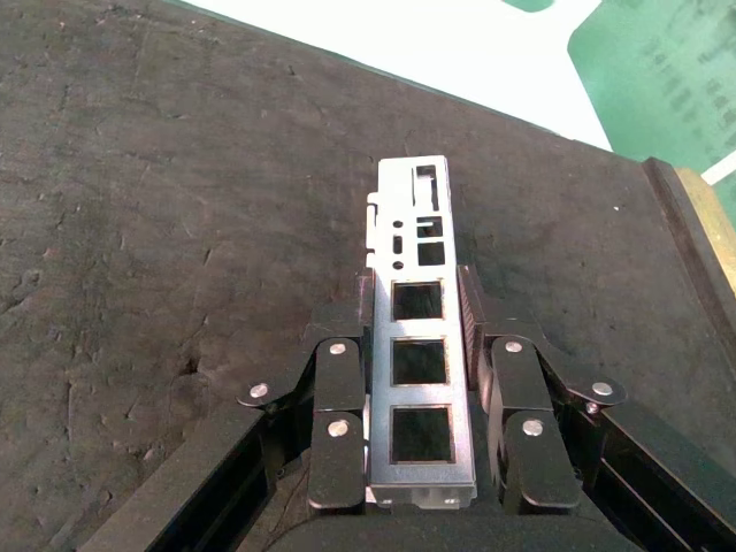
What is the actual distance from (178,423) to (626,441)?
0.111 m

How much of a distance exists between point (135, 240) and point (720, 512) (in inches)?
6.29

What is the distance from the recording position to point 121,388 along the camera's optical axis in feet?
0.450

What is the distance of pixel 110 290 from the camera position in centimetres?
14.8

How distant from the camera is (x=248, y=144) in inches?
7.70

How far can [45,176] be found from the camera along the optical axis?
0.512 feet

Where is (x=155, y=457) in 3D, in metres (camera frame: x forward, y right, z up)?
(0.132, -0.055, -0.047)

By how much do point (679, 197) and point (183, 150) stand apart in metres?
0.301

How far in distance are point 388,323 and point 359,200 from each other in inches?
2.94

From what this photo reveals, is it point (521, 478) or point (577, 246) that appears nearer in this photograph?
point (521, 478)

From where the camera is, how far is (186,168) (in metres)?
0.179

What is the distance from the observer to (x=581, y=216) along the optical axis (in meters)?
0.273

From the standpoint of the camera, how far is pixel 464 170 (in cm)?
24.7

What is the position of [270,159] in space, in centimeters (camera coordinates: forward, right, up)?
(19.7, -3.8, 4.6)

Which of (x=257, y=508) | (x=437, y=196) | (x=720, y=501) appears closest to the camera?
(x=720, y=501)

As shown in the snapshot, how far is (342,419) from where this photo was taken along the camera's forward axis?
3.84 inches

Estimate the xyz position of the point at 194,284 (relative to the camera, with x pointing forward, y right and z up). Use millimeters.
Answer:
(160, -55, -3)

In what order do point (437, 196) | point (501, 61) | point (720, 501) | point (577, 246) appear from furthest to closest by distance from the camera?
point (501, 61) > point (577, 246) > point (437, 196) > point (720, 501)

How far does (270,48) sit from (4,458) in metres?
0.185

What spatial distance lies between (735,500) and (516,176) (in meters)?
0.208

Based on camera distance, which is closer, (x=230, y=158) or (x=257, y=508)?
(x=257, y=508)

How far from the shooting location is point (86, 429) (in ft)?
0.423

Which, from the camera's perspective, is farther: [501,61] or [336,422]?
[501,61]
